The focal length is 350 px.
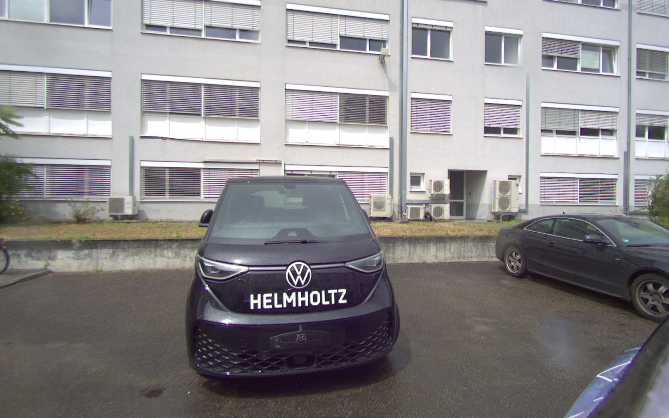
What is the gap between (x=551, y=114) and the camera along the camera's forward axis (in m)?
15.7

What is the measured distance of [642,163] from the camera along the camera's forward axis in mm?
16558

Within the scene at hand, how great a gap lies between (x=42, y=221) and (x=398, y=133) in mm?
13132

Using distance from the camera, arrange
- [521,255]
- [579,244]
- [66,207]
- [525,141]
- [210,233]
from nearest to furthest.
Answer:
[210,233]
[579,244]
[521,255]
[66,207]
[525,141]

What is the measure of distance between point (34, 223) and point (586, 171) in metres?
21.6

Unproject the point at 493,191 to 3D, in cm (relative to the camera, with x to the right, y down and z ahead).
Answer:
(713, -58, 1513)

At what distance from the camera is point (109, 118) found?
1260 centimetres

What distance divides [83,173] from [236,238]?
12.1 metres

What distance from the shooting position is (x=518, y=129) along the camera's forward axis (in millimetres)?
15557

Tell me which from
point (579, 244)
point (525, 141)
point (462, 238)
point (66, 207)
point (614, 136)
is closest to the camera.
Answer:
point (579, 244)

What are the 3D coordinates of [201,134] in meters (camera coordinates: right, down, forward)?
(-4.89, -2.59, 13.16)

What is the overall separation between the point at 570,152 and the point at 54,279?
19.3m

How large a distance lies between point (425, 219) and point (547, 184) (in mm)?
6468

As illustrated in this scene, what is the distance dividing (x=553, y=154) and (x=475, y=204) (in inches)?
158

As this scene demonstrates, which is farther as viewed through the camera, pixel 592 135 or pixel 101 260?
pixel 592 135

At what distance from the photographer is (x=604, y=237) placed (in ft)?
18.2

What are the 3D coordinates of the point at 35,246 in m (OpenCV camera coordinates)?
(-6.15, 0.83, 7.21)

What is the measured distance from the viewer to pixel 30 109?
477 inches

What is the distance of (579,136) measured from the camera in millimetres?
16082

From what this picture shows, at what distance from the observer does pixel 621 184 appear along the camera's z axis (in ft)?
53.9

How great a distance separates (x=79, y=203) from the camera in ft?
40.4

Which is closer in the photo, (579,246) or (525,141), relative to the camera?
(579,246)

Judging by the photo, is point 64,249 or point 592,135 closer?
point 64,249
